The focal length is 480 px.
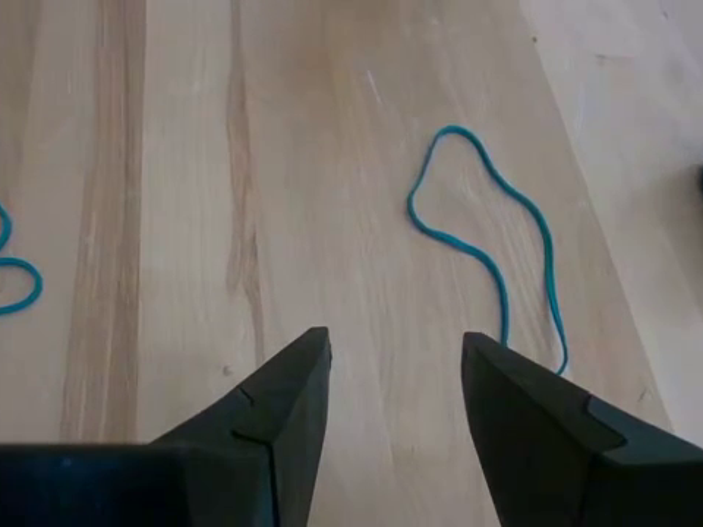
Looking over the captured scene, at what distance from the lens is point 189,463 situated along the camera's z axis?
35 millimetres

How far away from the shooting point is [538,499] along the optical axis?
71 mm

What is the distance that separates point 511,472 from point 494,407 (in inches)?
0.44

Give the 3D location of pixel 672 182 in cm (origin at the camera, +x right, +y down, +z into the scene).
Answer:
(19.9, -5.0, 29.0)

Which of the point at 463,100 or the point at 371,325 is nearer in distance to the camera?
the point at 371,325

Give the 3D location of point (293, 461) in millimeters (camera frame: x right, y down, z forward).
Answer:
(-8, 29, 68)

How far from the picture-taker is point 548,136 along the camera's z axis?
0.912 feet

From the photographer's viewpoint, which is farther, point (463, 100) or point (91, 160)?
point (463, 100)

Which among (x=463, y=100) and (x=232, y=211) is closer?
(x=232, y=211)

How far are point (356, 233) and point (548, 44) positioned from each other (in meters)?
0.205

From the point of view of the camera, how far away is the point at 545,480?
0.069m

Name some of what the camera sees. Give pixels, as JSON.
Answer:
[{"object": "teal rubber band", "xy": [492, 264]}]

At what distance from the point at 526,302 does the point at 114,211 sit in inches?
7.51

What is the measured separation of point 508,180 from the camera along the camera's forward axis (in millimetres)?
257

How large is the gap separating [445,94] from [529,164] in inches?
2.44

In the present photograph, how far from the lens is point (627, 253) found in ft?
0.846

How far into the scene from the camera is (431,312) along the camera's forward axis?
0.706ft

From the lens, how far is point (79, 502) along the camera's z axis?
3.5 cm
